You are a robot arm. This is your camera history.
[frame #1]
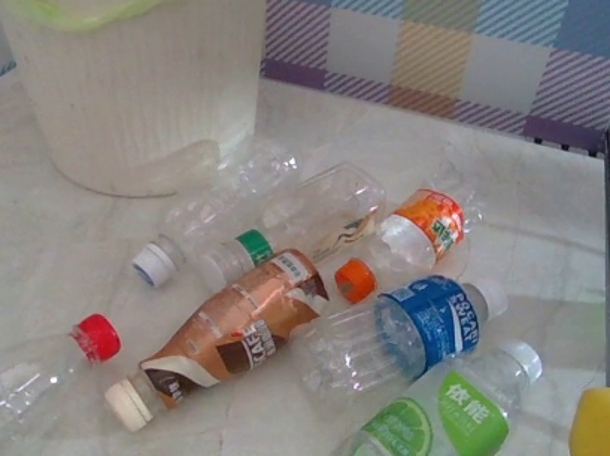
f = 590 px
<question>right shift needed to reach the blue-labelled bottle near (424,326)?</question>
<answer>Yes.</answer>
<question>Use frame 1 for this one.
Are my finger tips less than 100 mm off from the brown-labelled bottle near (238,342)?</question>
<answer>No.</answer>
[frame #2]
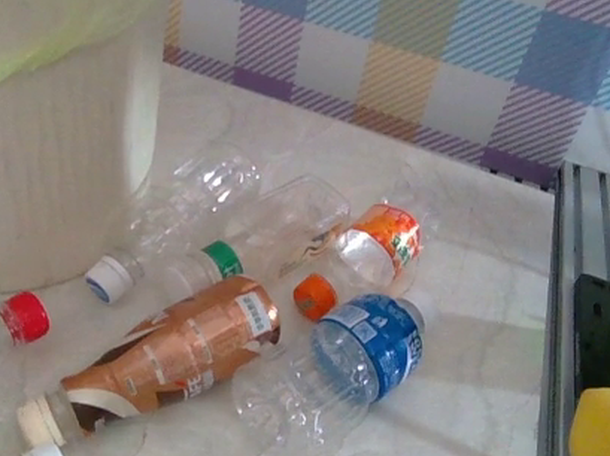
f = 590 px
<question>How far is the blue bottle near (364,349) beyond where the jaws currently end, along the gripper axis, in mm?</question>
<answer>Along the gripper's pointing direction, the blue bottle near (364,349) lies ahead of the fingertips by 220 mm.</answer>
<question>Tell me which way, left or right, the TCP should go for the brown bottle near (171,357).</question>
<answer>In the photo, the brown bottle near (171,357) is found to the left of the gripper.</answer>
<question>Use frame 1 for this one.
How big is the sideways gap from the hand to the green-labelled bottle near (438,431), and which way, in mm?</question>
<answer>Relative to the jaws, the side-to-side position of the green-labelled bottle near (438,431) is 93 mm to the right.</answer>
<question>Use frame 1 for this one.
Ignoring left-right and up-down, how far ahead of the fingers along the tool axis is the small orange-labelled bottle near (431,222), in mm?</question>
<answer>Only counting the approach direction, the small orange-labelled bottle near (431,222) is forward of the fingertip plane by 343 mm.</answer>
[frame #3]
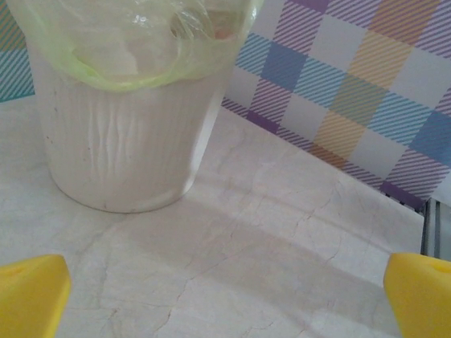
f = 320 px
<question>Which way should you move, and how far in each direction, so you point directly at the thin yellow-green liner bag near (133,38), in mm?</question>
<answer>The gripper is lined up with the thin yellow-green liner bag near (133,38) once it moves 75 mm to the left and 43 mm up.</answer>
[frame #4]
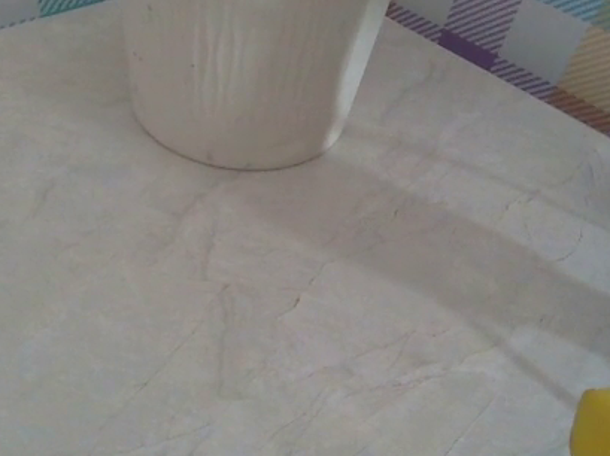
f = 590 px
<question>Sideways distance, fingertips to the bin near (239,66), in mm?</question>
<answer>With respect to the gripper tips, the lateral displacement of the bin near (239,66) is 26 mm to the left.</answer>
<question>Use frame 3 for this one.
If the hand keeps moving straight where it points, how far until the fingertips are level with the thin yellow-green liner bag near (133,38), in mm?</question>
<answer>Counting only the direction the gripper points, the thin yellow-green liner bag near (133,38) is ahead of the jaw tips by 206 mm.</answer>
